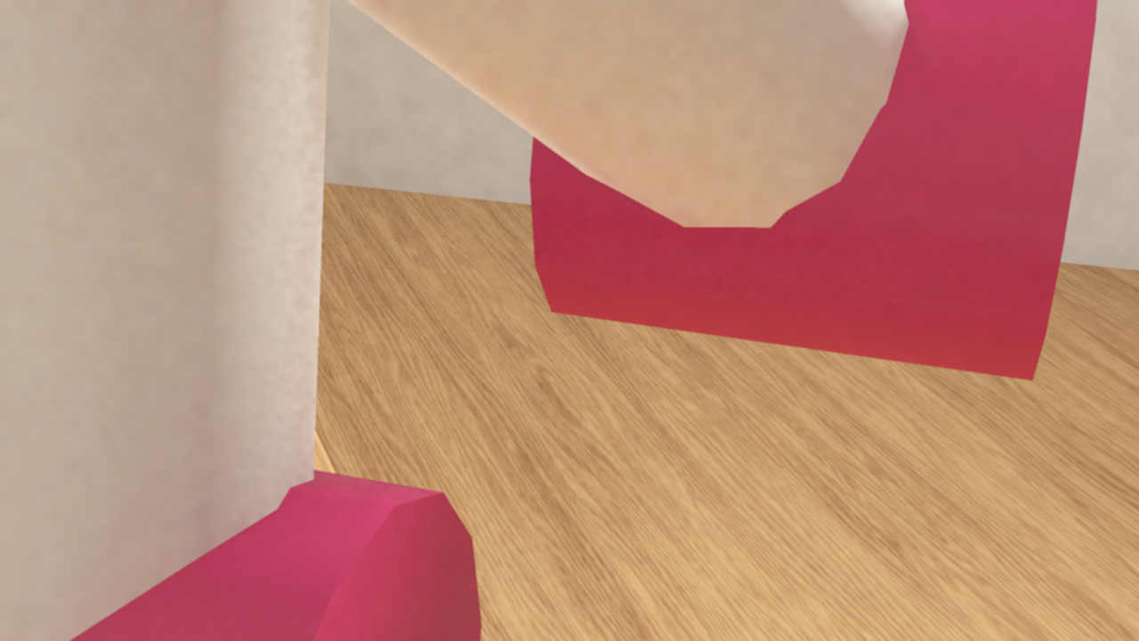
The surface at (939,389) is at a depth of 214 cm.
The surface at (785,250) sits 31 cm from the camera.
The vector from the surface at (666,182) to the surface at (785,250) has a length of 3 cm.
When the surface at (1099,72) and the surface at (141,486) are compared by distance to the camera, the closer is the surface at (141,486).
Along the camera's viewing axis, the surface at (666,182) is 30 cm out.
